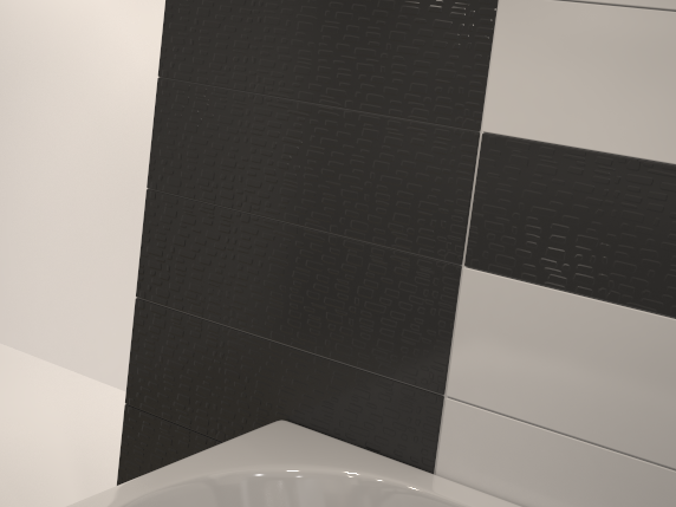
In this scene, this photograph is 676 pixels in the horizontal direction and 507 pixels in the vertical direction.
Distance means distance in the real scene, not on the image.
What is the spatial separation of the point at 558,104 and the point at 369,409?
79cm

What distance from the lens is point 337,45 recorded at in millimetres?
2277

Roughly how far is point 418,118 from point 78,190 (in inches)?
103

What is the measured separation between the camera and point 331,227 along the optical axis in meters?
2.34

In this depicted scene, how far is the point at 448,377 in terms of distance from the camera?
7.29ft

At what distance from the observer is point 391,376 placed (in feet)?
7.52

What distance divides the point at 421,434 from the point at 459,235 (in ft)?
1.44

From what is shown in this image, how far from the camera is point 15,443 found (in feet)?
12.6

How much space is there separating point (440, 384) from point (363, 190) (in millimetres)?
444

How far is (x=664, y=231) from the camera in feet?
6.31

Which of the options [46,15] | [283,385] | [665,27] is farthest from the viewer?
[46,15]

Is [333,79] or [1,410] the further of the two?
[1,410]

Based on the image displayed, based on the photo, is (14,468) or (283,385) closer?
(283,385)

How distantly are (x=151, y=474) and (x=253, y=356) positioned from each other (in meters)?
0.47

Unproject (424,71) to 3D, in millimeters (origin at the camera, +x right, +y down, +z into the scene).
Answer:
(182, -381, 2164)

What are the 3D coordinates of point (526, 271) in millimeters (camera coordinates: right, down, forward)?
(376, 35, 2087)

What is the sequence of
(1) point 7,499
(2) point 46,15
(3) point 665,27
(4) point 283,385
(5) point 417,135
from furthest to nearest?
(2) point 46,15
(1) point 7,499
(4) point 283,385
(5) point 417,135
(3) point 665,27

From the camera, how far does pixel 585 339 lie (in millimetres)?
2035

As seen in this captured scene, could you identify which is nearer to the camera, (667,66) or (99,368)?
(667,66)

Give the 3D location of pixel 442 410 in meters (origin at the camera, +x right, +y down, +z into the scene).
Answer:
(0.22, 0.33, 2.24)

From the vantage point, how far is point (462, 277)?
7.14 ft

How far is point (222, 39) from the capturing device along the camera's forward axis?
2454mm

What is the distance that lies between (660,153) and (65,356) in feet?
10.8
